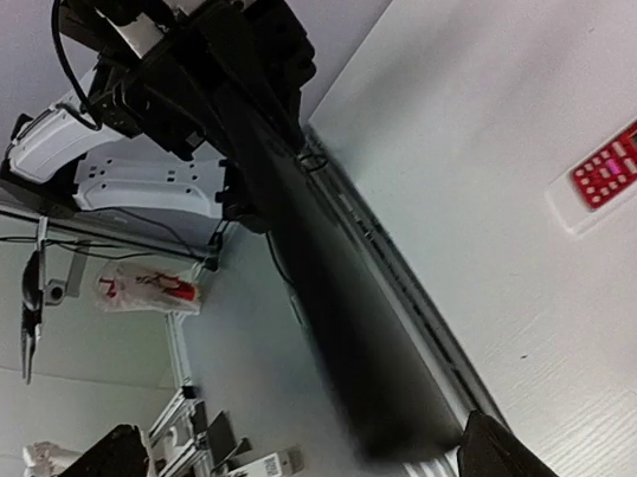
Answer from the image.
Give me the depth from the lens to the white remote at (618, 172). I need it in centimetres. Its depth is about 28.1 cm.
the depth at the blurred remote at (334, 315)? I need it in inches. Roughly 2.7 in.
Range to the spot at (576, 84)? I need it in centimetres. 32.8 cm or so.
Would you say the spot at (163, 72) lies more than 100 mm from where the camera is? yes
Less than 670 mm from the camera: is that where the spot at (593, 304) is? yes
